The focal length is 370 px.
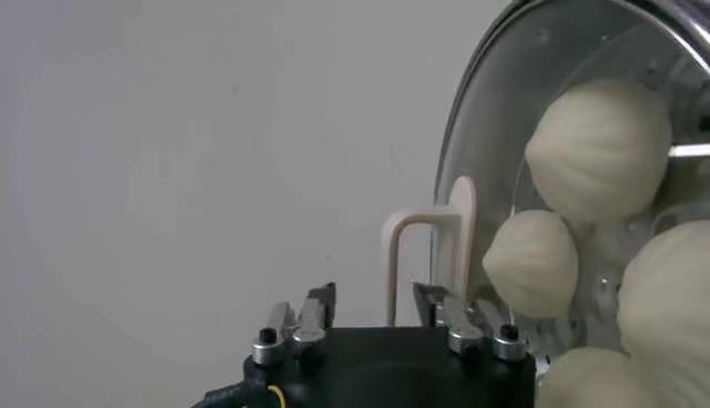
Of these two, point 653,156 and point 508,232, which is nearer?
point 653,156

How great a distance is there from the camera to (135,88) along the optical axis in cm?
48.2

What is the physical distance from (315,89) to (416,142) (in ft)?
0.506

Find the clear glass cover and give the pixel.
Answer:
(499,133)

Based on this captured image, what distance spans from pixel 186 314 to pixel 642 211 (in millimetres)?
521

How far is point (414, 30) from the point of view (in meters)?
0.490

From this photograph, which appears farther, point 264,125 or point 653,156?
point 264,125

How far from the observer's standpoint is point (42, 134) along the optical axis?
48.1 cm

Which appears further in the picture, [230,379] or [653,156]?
[230,379]

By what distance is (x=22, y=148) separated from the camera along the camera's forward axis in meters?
0.481

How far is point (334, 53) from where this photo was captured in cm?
48.7

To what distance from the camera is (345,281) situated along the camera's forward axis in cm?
50.9

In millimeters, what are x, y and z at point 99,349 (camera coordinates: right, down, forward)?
(-362, 199, 504)

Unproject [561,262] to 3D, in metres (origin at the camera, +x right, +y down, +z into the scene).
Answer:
(0.129, 0.035, 0.230)

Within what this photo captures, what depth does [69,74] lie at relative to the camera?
0.478 meters

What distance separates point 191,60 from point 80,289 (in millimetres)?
349

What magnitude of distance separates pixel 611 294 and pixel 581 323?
0.035 meters

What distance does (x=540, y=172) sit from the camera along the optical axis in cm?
20.0
